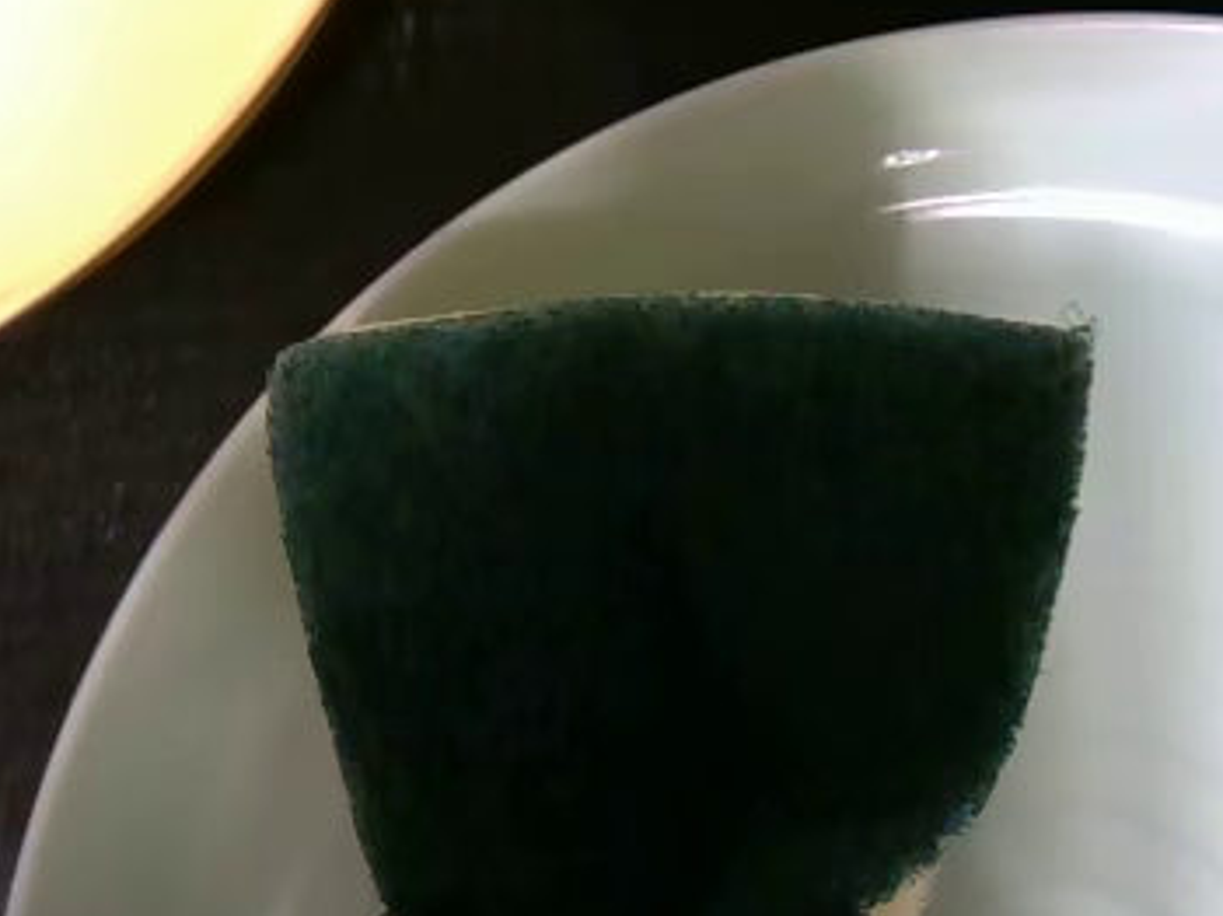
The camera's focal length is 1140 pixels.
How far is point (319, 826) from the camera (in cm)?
11.6
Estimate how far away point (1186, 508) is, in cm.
10.9
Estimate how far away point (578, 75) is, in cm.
11.6
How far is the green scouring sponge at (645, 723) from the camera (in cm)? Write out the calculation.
Real size ≈ 4.8 cm
Edge pixels: (333, 723), (1015, 723)
Size in the image = 1015 - 333 = 682 px
Distance from the camera = focal length · real size / size in the image = 1140 · 4.8 / 682 = 8.0 cm
